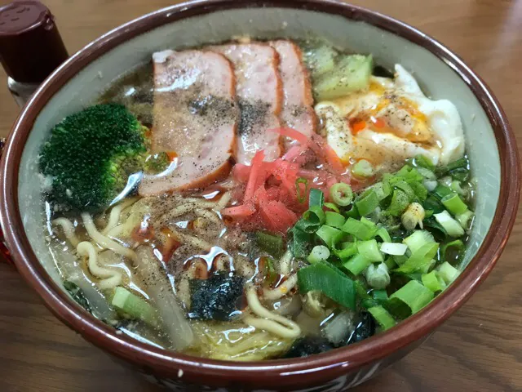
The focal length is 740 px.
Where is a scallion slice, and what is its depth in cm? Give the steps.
Position in the image: (328, 283)
Endpoints: (298, 270), (355, 296)
Size in the image = √((355 − 298)² + (296 − 270)²) = 63 px
True size ≈ 2.1 cm
Distance = focal length × true size ÷ size in the image = 740 × 2.1 ÷ 63 = 24.7 cm
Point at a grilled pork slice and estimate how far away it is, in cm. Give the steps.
Position in the image: (192, 119)
Endpoints: (186, 188), (199, 51)
Size in the image = √((199 − 186)² + (188 − 51)²) = 138 px
True size ≈ 5.8 cm
Distance = focal length × true size ÷ size in the image = 740 × 5.8 ÷ 138 = 31.1 cm
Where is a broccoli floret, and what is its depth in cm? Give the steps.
Position in the image: (93, 156)
Endpoints: (50, 198), (134, 117)
Size in the image = √((134 − 50)² + (198 − 117)²) = 117 px
True size ≈ 4.6 cm
Distance = focal length × true size ÷ size in the image = 740 × 4.6 ÷ 117 = 29.1 cm
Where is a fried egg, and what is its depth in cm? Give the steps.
Position in the image: (391, 123)
Endpoints: (318, 115), (462, 128)
Size in the image = √((462 − 318)² + (128 − 115)²) = 145 px
True size ≈ 6.0 cm
Distance = focal length × true size ÷ size in the image = 740 × 6.0 ÷ 145 = 30.6 cm
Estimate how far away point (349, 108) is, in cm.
32.0
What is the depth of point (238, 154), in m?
0.30
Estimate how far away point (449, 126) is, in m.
0.30
